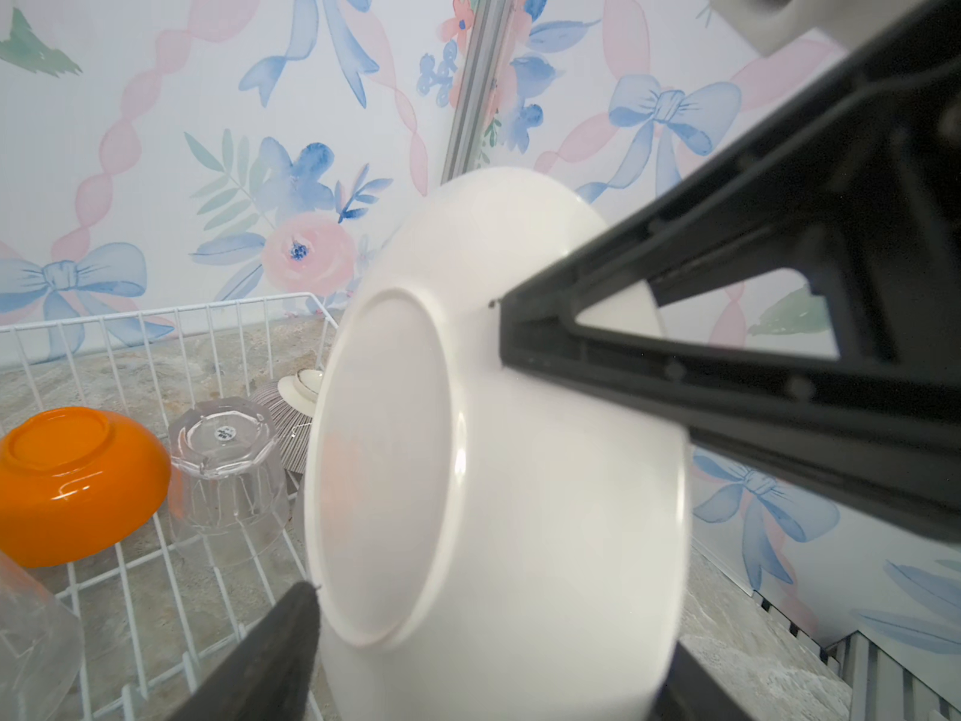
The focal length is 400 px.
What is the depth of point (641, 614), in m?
0.065
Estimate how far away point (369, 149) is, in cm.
57.3
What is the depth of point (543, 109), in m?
0.558
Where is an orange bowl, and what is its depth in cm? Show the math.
Pixel: (66, 486)
Edge pixels: (16, 428), (109, 546)
Size in pixels = √((109 - 16)² + (546 - 428)²) = 150 px
Actual size ≈ 9.8 cm
Distance from the camera = focal length × actual size / size in pixels = 400 × 9.8 / 150 = 26.1 cm
